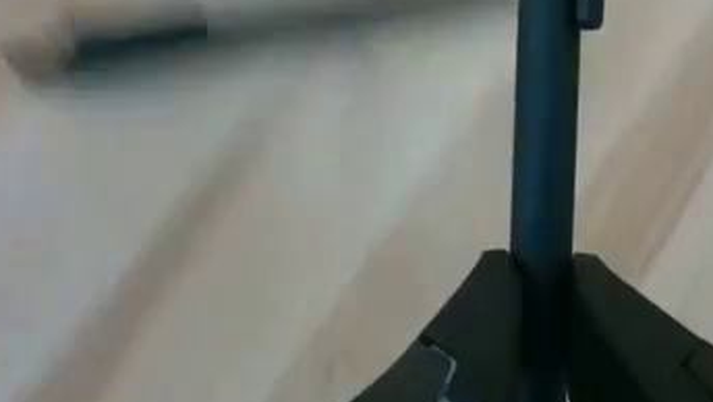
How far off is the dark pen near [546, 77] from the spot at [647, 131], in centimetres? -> 12.8 centimetres
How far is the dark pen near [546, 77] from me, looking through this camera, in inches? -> 3.5 inches
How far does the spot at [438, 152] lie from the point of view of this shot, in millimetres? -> 187 millimetres
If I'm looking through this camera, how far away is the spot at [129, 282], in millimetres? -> 175 millimetres
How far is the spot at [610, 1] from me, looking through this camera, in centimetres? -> 19.3 centimetres
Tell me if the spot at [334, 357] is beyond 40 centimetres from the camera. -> no
